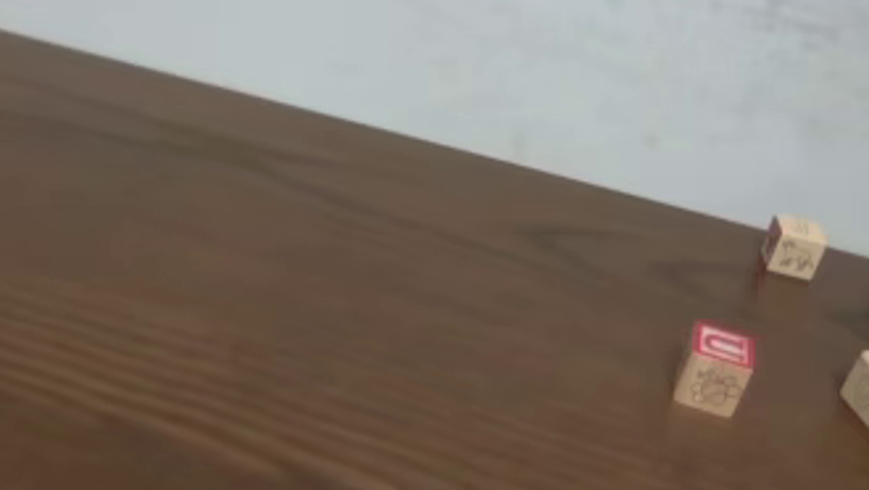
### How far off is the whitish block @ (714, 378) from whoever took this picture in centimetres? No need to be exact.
About 41 centimeters.

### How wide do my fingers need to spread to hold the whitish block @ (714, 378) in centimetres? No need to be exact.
About 3 centimeters.

